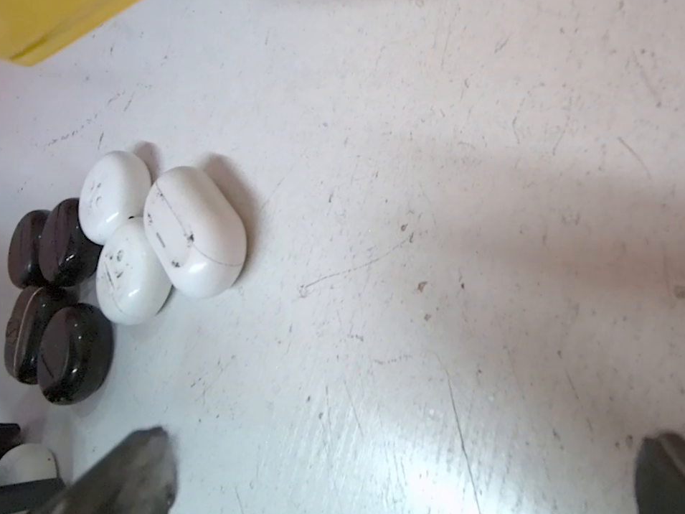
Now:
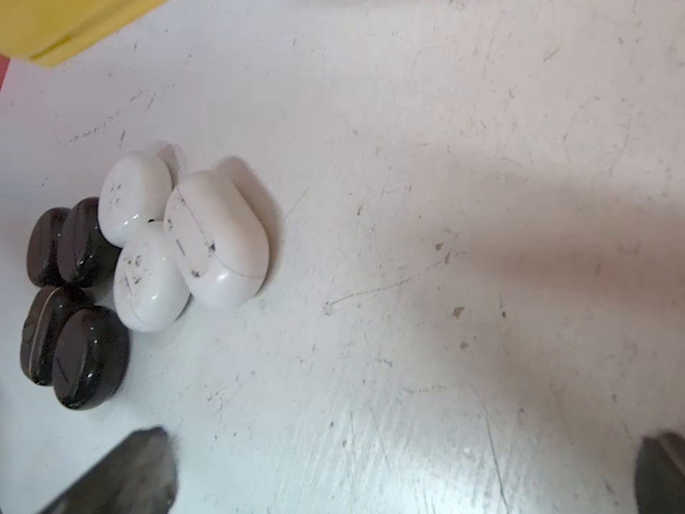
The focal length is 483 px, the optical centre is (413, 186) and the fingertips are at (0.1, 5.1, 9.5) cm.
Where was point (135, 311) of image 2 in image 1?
[118, 304]
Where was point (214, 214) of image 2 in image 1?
[192, 207]
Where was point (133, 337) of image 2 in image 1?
[116, 331]
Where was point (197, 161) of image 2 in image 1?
[175, 157]
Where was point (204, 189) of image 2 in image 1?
[182, 184]
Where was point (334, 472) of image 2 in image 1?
[312, 443]
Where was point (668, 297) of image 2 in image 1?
[604, 260]
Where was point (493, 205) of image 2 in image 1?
[451, 186]
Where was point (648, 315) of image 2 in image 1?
[587, 277]
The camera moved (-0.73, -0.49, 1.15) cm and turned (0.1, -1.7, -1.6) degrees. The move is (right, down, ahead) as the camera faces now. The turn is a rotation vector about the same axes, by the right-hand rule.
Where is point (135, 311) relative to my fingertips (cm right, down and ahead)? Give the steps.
In image 1: (118, 304)
Lens distortion: small
Without the rotation = (118, 304) rotated by (-0.1, 1.7, 1.6) degrees = (134, 295)
Disparity in y = 295 - 311 = -16 px
Pixels from centre = 295 - 186 = 109 px
Depth = (focal length * move down - pixels from centre * move ahead) / disparity = (483 * (-0.49) - 109 * 1.15) / (-16) = (-236.67 - 125.35) / (-16) = -362.02 / (-16) = 22.6 cm
Right of the camera ~ -13.0 cm
Down from the camera ~ 5.4 cm
From the fingertips = (right, down, depth) - fingertips = (-13.0, 5.4, 22.6) - (0.1, 5.1, 9.5) = (-13.1, 0.3, 13.1) cm
If I closed now, would that point be between the fingertips? no
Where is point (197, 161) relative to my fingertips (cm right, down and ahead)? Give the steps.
In image 1: (175, 157)
Lens distortion: small
Without the rotation = (175, 157) rotated by (-0.1, 1.7, 1.6) degrees = (193, 152)
Disparity in y = 152 - 161 = -9 px, too small to triangulate
Depth ~ 25.8 cm
Right of the camera = (x - centre x) * depth / focal length = (197 - 413) * 25.8 / 483 = -11.5 cm
Down from the camera = (y - centre y) * depth / focal length = (161 - 186) * 25.8 / 483 = -1.3 cm
From the fingertips = (right, down, depth) - fingertips = (-11.5, -1.3, 25.8) - (0.1, 5.1, 9.5) = (-11.6, -6.4, 16.3) cm
If I closed now, would that point be between the fingertips? no
